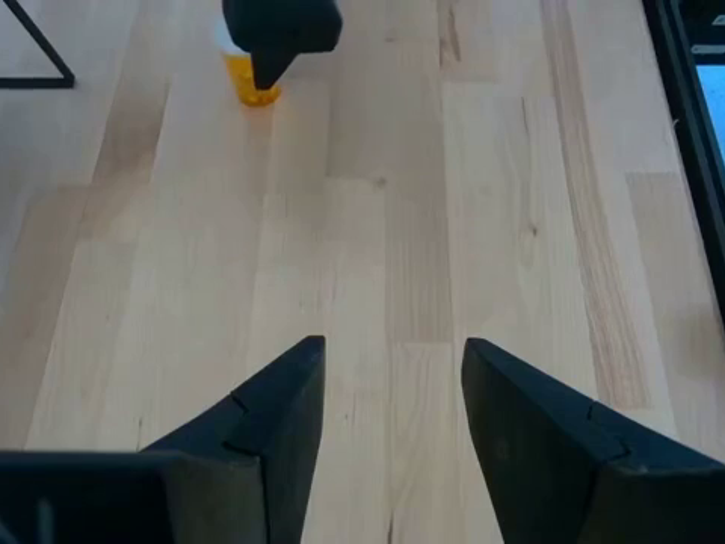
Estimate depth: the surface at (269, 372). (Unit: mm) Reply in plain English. The surface at (269, 372) appears at a camera distance of 85 millimeters.
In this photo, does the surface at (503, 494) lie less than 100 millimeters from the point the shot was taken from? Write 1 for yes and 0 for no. 1
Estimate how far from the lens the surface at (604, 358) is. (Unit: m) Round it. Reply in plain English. Relative to the camera, the surface at (604, 358) sits at a depth of 0.33 meters.
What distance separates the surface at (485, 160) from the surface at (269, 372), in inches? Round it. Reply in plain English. Going straight from the surface at (485, 160) to the surface at (269, 372) covers 14 inches.
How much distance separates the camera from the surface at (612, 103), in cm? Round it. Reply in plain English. From the viewpoint of this photo, the surface at (612, 103) is 42 centimeters away.
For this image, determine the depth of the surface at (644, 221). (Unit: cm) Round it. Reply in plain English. From the lens, the surface at (644, 221) is about 37 centimeters away.
